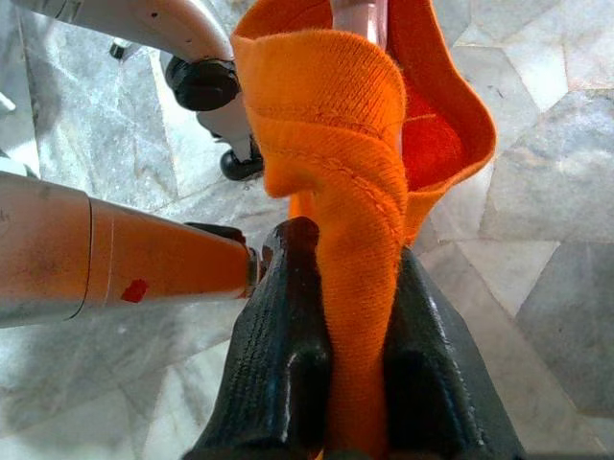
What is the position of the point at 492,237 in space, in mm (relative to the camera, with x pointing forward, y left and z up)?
(747, -357, -20)

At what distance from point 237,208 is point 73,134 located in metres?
0.46

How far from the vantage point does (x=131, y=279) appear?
26.8 centimetres

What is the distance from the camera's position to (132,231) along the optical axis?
27.1 cm

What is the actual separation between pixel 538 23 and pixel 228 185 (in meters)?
0.74

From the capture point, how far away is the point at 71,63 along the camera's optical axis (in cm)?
95.1

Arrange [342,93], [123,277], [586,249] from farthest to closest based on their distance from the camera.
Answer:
1. [586,249]
2. [123,277]
3. [342,93]

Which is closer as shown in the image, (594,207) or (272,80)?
(272,80)

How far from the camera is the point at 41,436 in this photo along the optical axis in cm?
81.9

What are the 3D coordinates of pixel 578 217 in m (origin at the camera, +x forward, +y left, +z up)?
(0.735, -0.514, 0.018)

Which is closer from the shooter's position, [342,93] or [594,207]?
[342,93]

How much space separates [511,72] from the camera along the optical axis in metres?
0.80

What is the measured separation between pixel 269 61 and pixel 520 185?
804 millimetres

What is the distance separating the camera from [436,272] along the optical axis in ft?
2.45

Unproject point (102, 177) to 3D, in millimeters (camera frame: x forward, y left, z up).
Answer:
(876, 467, 111)

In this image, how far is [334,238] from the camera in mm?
62

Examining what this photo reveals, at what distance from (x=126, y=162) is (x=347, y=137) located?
3.021ft

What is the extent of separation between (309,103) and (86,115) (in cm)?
102.9

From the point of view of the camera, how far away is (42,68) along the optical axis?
3.159ft

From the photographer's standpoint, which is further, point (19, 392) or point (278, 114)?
point (19, 392)

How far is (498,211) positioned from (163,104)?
0.76 metres

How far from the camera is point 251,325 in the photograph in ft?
0.20

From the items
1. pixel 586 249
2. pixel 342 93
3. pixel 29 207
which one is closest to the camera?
pixel 342 93
